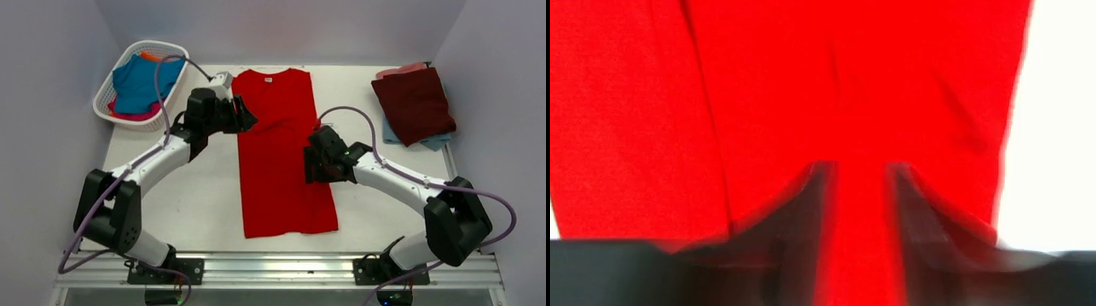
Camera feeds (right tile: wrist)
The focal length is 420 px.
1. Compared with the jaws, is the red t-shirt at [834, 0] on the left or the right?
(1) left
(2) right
1
